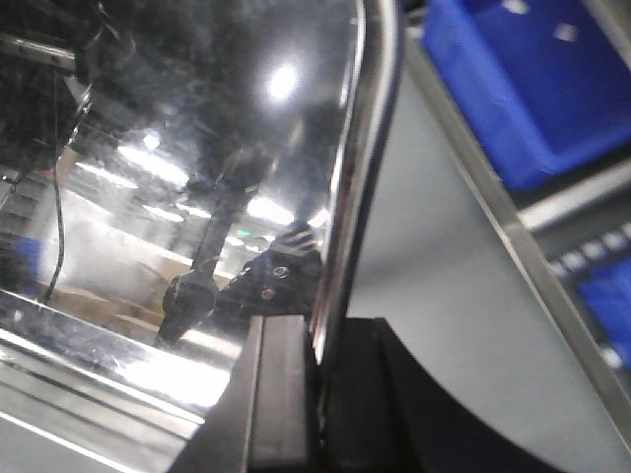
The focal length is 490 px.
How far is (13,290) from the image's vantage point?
7.67 inches

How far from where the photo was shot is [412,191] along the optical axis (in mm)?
1032

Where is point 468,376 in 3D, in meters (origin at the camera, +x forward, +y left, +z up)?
(1.026, -0.323, -0.329)

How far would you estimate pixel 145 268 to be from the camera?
0.612ft

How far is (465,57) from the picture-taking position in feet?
2.794

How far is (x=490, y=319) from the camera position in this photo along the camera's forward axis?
1024 mm

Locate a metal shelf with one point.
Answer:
[513, 237]

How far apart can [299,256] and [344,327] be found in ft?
0.175

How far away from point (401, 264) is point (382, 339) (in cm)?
96.1

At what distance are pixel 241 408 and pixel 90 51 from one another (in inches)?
6.64

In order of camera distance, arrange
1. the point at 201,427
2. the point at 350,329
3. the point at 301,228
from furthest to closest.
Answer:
1. the point at 301,228
2. the point at 350,329
3. the point at 201,427

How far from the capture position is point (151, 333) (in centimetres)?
18.3

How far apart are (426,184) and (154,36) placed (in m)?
0.875

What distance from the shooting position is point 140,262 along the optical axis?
0.610 feet

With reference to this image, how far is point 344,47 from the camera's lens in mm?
156

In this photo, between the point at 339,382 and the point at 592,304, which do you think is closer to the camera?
the point at 339,382

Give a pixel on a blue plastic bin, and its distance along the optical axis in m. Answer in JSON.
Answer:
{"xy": [532, 89], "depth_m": 0.905}

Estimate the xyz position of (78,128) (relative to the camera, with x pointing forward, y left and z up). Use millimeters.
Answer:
(199, 96, 37)

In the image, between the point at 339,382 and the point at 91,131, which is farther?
the point at 91,131
